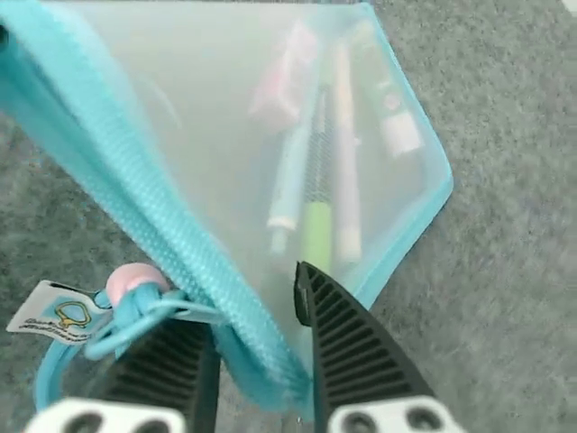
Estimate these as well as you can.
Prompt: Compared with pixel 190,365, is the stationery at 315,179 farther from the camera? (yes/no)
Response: Yes.

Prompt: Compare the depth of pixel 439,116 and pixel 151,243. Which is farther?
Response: Pixel 439,116.

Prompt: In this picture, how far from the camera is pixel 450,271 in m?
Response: 0.246 metres.

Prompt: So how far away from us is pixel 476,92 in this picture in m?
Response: 0.291 metres.

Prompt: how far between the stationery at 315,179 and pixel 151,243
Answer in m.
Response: 0.122 metres.

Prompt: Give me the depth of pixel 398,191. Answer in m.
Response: 0.235 metres.

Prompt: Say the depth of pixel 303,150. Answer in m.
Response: 0.208 metres.

